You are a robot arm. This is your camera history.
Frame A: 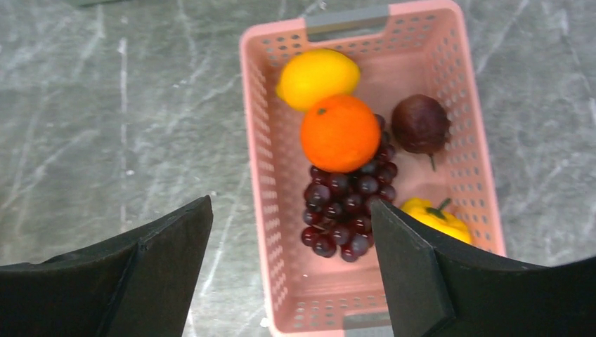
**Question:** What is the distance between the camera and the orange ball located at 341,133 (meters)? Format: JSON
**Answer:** {"estimate_m": 0.273}

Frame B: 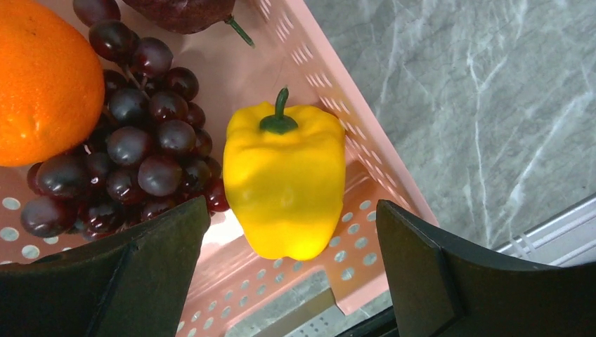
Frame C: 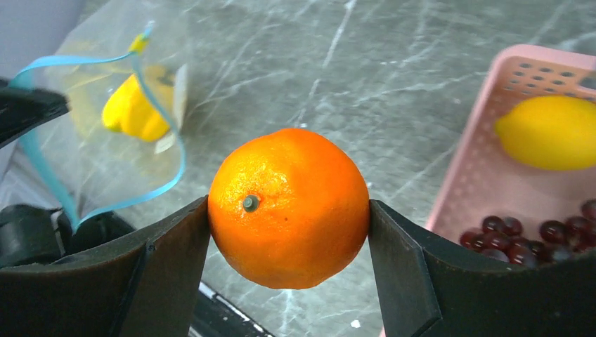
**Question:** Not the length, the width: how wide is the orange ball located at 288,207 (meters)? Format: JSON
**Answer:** {"estimate_m": 0.069}

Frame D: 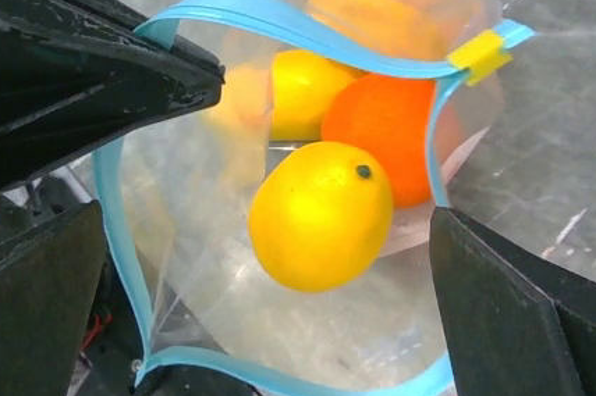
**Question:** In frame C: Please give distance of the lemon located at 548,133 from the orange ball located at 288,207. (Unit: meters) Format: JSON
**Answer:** {"estimate_m": 0.251}

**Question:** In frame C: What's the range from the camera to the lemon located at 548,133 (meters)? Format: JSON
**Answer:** {"estimate_m": 0.249}

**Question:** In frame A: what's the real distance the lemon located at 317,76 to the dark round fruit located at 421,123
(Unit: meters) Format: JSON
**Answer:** {"estimate_m": 0.112}

